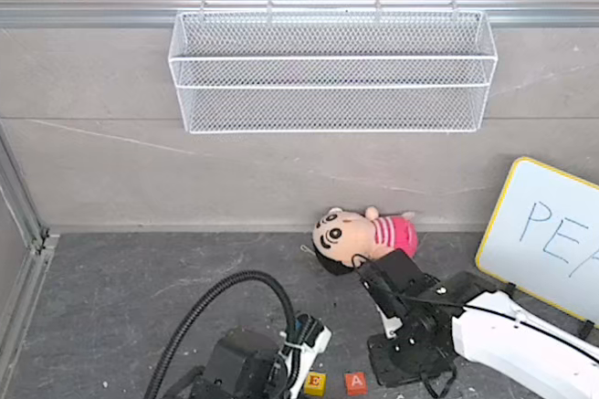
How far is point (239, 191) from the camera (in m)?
1.212
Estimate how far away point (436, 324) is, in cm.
68.0
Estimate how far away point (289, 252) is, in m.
1.199
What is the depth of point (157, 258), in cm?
119.0
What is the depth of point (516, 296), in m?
1.137
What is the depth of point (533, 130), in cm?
109.2
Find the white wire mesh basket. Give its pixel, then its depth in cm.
(226, 83), 95.5 cm
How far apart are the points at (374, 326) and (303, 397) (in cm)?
38.1
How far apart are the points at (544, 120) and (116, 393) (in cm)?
80.9
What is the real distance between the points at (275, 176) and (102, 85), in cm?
32.0
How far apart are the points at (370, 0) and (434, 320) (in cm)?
50.1
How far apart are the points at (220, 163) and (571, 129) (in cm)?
59.8
